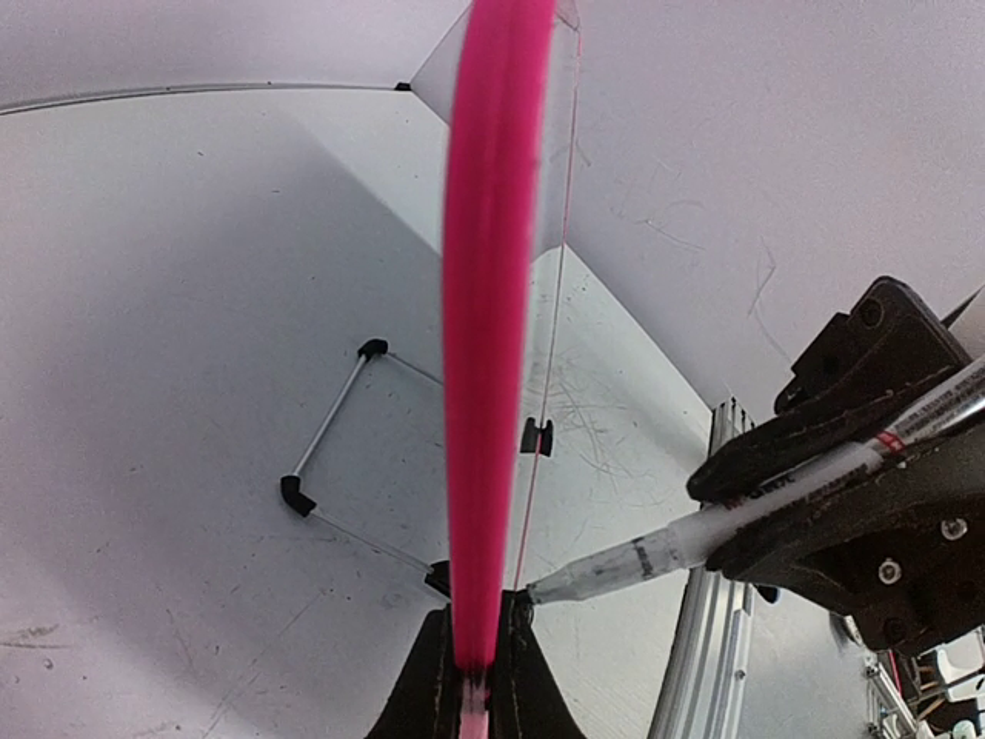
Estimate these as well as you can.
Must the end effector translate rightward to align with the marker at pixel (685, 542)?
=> Yep.
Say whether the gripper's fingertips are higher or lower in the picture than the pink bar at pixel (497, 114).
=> The gripper's fingertips are lower in the picture.
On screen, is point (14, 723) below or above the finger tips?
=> Point (14, 723) appears below the finger tips in the image.
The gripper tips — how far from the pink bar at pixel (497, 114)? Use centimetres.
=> My estimate: 9.0 centimetres.
